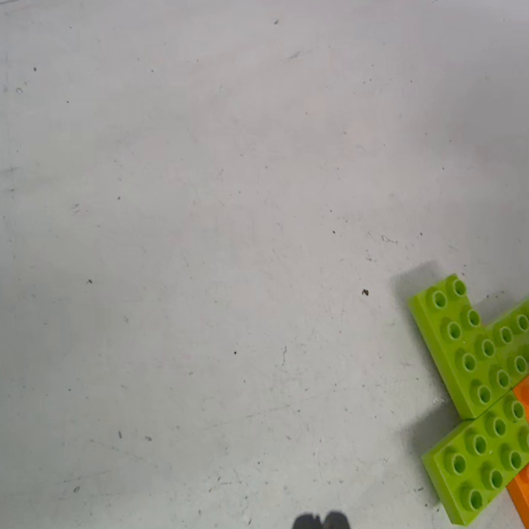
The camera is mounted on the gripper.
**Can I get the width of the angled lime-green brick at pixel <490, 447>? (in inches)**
1.4

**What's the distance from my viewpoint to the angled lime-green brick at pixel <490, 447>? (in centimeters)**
23.4

